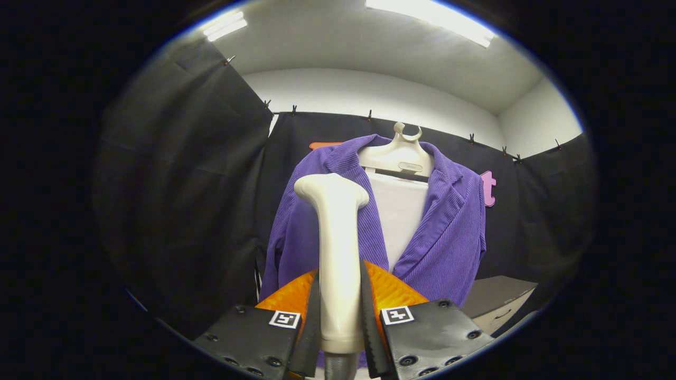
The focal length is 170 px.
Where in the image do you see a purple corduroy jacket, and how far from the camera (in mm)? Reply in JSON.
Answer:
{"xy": [449, 232], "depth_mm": 259}

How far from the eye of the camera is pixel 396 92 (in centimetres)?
151.6

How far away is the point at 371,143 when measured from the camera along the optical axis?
364mm

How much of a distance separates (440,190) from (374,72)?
7.439 feet

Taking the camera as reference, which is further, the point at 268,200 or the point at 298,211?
the point at 268,200

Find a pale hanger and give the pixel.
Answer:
(396, 155)

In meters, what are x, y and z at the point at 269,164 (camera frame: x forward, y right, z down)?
(1.083, -0.504, -0.252)

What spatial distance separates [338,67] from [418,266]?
8.010 ft

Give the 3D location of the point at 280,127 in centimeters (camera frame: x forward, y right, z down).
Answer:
(117.6, -48.2, -60.8)

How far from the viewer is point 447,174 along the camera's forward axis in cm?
29.5

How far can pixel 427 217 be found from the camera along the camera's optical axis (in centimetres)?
26.4

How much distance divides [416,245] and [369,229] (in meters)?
0.084

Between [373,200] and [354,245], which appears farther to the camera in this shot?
[373,200]

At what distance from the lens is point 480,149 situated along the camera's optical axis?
1014mm

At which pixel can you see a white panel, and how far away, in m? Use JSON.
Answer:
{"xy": [398, 211], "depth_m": 0.287}

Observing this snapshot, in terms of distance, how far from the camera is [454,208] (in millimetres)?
274

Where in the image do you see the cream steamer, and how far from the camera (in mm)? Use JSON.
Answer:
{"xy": [337, 254], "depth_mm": 115}

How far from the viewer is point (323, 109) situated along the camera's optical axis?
1.370m

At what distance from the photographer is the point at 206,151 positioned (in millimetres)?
583

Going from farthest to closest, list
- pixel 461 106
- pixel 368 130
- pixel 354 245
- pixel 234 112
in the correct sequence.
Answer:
pixel 461 106 > pixel 368 130 > pixel 234 112 > pixel 354 245

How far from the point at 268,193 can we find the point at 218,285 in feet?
2.368
